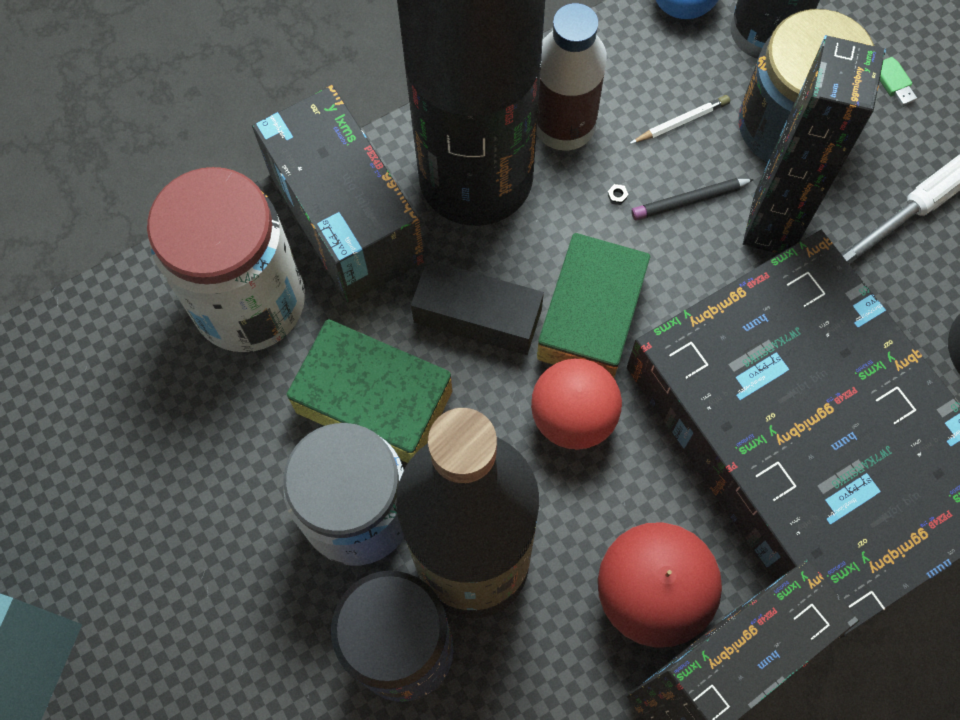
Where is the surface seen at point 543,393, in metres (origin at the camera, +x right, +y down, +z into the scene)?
(0.042, 0.022, 0.780)

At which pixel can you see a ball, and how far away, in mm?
(576, 404), 767 mm

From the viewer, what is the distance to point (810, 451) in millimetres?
756

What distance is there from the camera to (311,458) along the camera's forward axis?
28.24 inches

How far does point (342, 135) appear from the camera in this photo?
0.824 m

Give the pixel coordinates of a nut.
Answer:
(621, 191)

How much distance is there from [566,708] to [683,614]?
0.109 metres

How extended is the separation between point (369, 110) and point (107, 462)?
3.149 feet

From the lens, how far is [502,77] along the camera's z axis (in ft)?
2.298

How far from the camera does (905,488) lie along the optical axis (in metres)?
0.747

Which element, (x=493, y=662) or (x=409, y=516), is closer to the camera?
(x=409, y=516)

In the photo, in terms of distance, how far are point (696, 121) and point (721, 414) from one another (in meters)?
0.263

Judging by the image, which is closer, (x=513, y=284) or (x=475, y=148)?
(x=475, y=148)

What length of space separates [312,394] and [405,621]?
19.6 centimetres

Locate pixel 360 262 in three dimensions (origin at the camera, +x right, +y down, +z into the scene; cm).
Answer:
(-8.3, -6.8, 81.0)

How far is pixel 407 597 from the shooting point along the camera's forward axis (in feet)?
2.181

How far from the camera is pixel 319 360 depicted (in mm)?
802

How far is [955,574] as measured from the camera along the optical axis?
4.724 ft

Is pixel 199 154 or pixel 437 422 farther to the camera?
pixel 199 154
